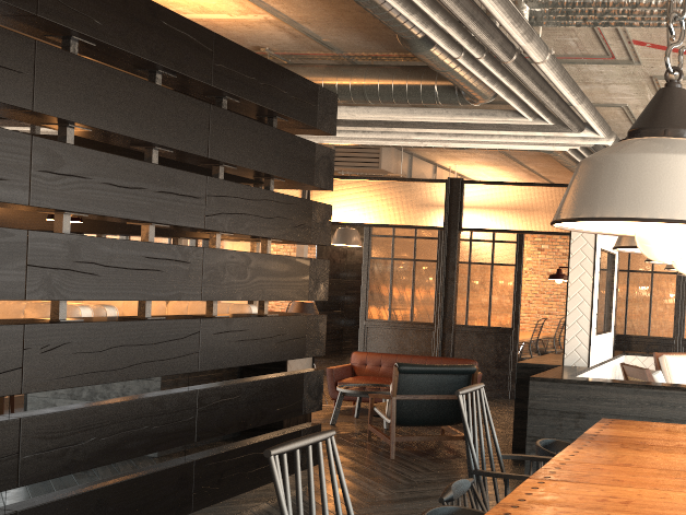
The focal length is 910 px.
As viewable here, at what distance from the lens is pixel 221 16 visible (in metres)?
6.44

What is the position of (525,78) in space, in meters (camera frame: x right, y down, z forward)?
(1.06, -1.07, 5.39)

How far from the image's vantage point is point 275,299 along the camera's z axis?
238 inches

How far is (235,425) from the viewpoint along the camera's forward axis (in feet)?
18.6

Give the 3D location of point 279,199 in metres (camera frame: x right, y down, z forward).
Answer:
(-0.36, -0.35, 6.05)

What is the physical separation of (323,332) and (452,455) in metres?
1.89

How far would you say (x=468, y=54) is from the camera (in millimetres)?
5243

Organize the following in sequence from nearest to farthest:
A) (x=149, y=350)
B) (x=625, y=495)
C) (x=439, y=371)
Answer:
(x=625, y=495) < (x=149, y=350) < (x=439, y=371)

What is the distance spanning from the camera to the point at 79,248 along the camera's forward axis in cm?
451

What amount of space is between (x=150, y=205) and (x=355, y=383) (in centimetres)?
567

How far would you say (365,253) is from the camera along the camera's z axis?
41.7 feet

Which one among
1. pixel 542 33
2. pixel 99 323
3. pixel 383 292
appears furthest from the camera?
pixel 383 292

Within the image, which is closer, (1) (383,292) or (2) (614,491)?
(2) (614,491)

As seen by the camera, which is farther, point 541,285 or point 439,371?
point 541,285

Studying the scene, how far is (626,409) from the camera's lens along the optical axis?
20.1 feet

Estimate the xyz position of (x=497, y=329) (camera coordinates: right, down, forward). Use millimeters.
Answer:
(1988, 937, 11893)

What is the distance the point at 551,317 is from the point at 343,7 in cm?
1040

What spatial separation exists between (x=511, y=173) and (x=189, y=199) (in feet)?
27.5

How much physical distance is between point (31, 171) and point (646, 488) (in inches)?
111

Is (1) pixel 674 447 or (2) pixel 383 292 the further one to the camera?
(2) pixel 383 292

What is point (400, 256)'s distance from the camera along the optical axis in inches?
493

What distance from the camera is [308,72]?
23.1ft

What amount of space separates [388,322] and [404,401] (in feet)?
15.9
